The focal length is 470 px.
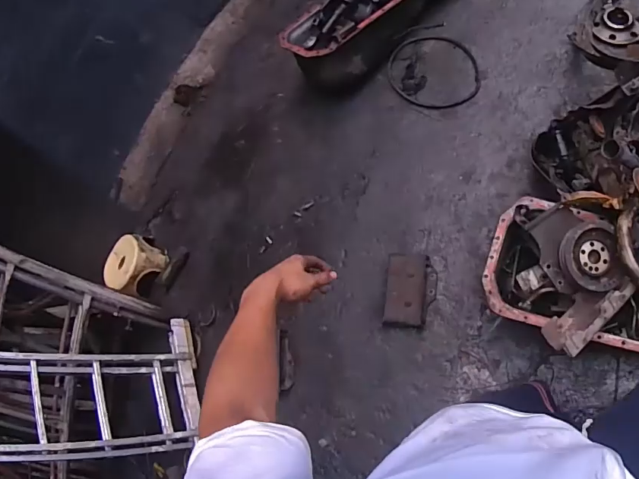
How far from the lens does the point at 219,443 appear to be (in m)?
0.318

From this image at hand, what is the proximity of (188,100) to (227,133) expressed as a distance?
37.6cm

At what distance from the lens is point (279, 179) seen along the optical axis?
7.047 ft

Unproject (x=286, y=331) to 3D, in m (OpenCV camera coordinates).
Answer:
(-0.142, 0.358, 1.833)

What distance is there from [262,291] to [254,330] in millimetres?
79

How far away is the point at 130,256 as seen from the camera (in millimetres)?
2188

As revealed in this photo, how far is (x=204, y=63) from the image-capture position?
8.508 ft

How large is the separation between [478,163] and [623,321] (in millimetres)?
830

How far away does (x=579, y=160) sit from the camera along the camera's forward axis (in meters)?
1.333

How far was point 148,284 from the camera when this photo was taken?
7.368 feet

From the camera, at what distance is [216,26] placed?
265.5 centimetres

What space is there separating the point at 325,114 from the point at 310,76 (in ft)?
0.630

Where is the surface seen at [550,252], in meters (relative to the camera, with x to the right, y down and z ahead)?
(0.618, 0.036, 1.146)

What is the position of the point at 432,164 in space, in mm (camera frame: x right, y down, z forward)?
(438, -294, 1779)

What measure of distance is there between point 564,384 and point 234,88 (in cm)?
217.8

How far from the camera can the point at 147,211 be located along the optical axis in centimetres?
250.6

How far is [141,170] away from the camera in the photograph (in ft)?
8.414

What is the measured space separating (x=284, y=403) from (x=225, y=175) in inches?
45.69
